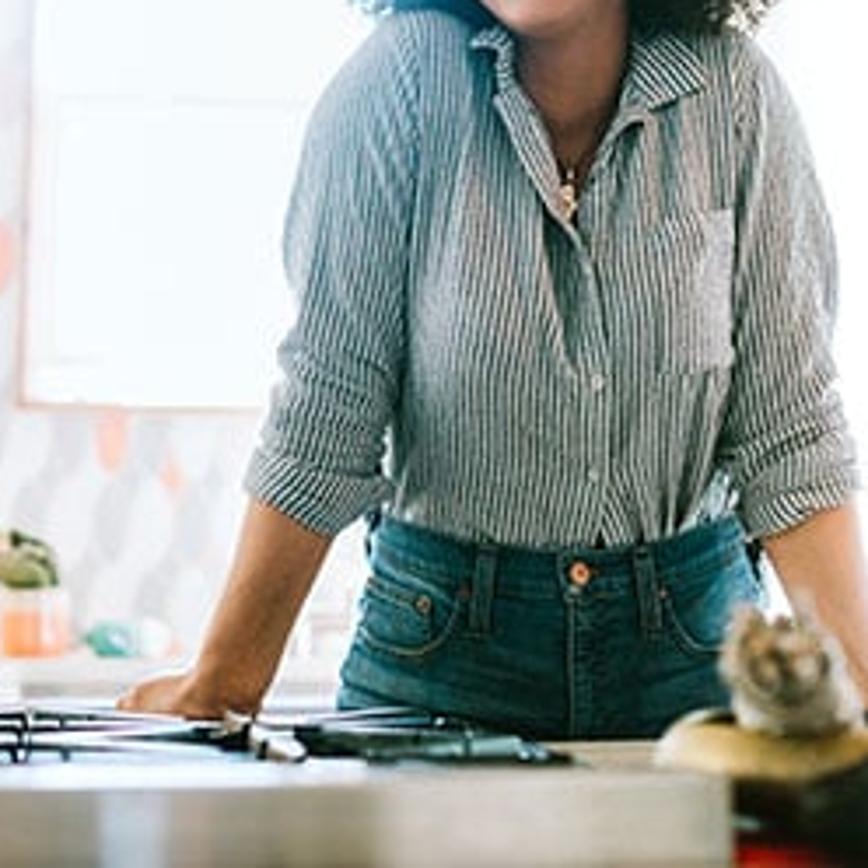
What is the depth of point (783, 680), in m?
0.76
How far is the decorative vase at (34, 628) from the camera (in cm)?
288.9
